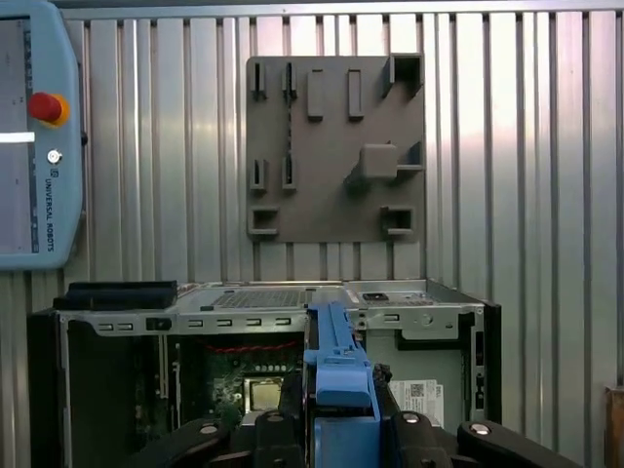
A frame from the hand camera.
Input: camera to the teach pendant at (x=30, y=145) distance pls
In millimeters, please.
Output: It's about 419mm away.
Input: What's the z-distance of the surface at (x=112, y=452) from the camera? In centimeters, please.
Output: Around 38.0cm.
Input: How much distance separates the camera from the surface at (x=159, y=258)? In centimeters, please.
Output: Maybe 45.6cm.
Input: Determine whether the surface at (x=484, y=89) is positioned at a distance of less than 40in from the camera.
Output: Yes
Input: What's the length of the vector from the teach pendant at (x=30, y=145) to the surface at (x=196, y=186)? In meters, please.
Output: About 0.181m.
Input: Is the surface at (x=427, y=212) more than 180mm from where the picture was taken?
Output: Yes
